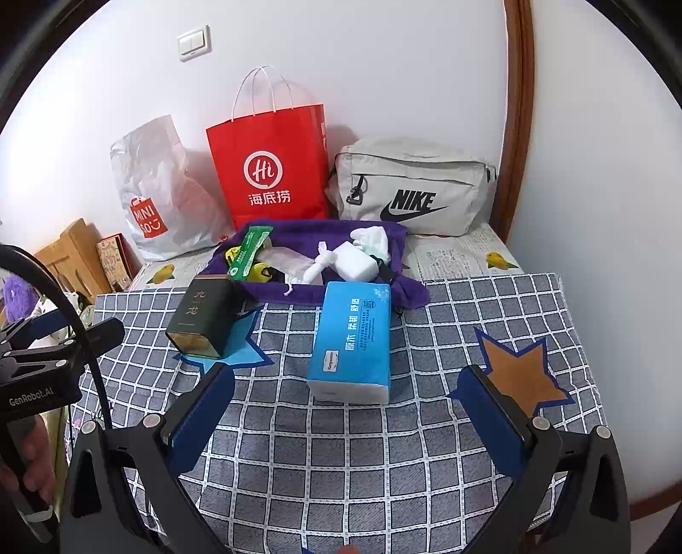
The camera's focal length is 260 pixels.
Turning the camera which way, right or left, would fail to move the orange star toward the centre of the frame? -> left
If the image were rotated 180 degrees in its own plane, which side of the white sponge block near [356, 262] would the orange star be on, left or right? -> left
